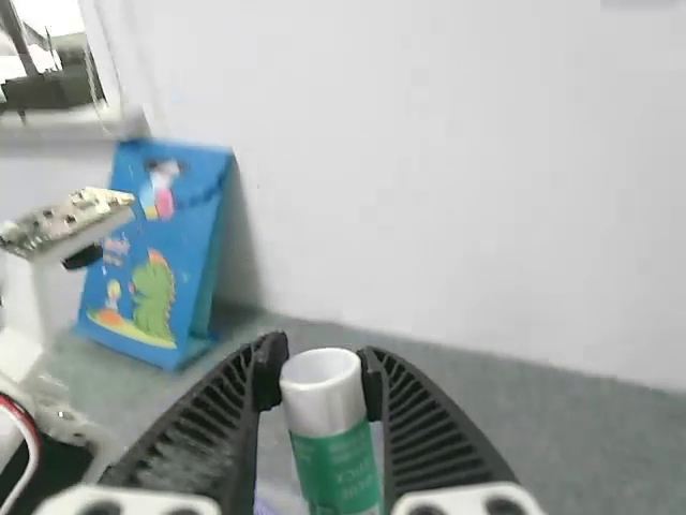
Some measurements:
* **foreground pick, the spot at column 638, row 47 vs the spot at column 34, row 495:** the spot at column 34, row 495
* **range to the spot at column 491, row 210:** 18.8 in
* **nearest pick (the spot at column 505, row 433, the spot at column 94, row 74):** the spot at column 505, row 433
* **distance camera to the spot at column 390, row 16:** 17.5 in
